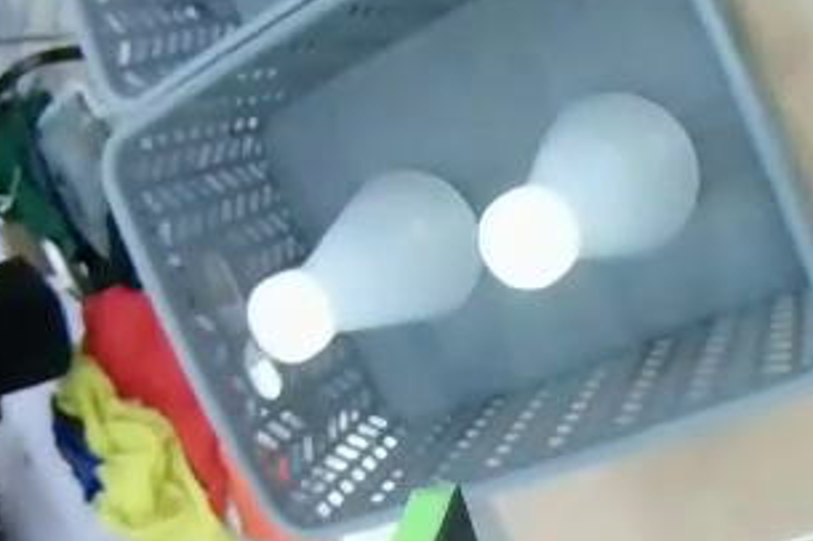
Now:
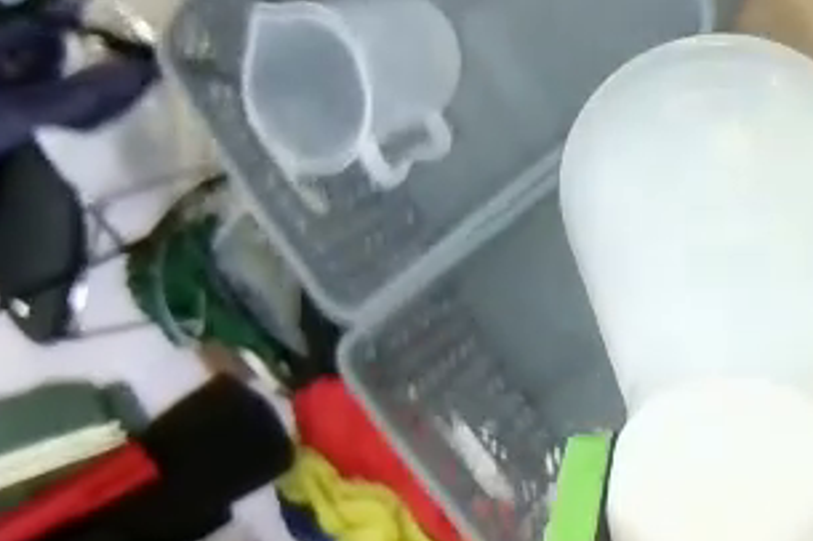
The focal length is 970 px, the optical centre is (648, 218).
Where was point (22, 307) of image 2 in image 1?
out of view
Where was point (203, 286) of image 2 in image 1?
[21, 163]
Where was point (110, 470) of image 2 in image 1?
out of view
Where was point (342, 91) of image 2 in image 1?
out of view
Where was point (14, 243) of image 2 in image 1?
out of view
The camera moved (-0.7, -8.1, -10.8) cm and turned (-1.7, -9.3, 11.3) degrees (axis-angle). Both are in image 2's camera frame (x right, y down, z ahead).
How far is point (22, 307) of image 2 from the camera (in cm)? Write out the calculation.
Match in image 1: out of view, so can't triangulate
Depth: about 163.8 cm
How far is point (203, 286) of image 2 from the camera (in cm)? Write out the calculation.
Match in image 1: (21, 163)
Lens distortion: too large to triangulate
Depth: about 175.8 cm
